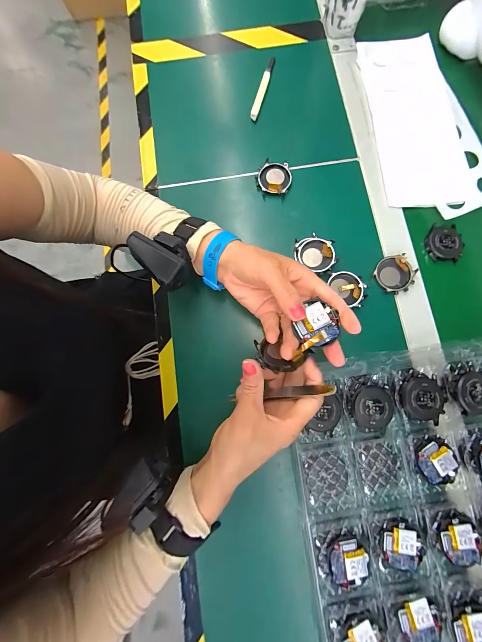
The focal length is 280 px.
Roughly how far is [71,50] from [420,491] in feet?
6.72

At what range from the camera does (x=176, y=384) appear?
0.35 metres

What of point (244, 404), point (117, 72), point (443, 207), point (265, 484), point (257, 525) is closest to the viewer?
point (244, 404)

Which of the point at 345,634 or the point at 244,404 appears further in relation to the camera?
the point at 345,634

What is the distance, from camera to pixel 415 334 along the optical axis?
1.070ft

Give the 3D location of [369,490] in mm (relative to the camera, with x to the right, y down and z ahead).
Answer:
(139, 176, 306)

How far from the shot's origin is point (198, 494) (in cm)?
26.5

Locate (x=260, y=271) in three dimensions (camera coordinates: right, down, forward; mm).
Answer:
(20, -47, 244)

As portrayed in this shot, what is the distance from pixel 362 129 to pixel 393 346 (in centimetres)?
30.7

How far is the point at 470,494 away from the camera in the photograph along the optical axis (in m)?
0.29

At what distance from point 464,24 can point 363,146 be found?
0.786 feet

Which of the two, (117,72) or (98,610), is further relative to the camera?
(117,72)

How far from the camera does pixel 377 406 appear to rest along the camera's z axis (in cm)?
30.0

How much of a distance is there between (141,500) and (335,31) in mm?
640

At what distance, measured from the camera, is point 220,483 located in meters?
0.26

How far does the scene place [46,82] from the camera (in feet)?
4.43

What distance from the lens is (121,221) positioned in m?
0.32

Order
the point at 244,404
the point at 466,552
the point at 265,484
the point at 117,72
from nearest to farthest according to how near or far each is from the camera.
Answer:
the point at 244,404, the point at 466,552, the point at 265,484, the point at 117,72

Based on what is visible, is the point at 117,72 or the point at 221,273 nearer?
the point at 221,273

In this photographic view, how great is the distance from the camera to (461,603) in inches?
11.23

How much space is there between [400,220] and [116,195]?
352 mm

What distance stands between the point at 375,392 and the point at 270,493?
53.8 centimetres

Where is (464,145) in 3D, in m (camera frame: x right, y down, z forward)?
(0.318, -0.250, 0.342)
